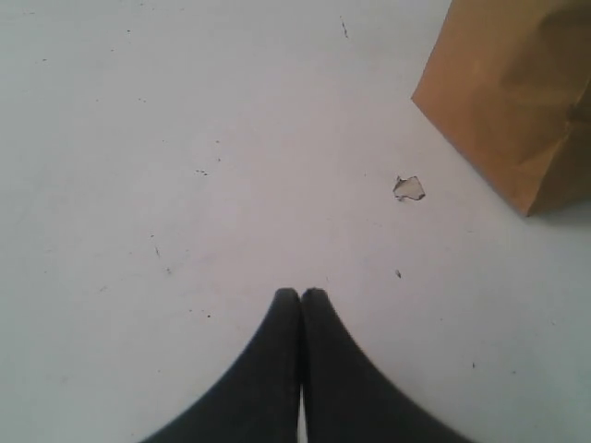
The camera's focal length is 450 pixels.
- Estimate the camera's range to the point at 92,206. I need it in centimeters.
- 28.8cm
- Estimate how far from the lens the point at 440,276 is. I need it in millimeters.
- 256mm
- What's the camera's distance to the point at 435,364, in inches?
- 8.7in
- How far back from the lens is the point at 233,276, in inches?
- 10.0in
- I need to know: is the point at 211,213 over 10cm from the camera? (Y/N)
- Y
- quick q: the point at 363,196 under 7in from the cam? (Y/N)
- N
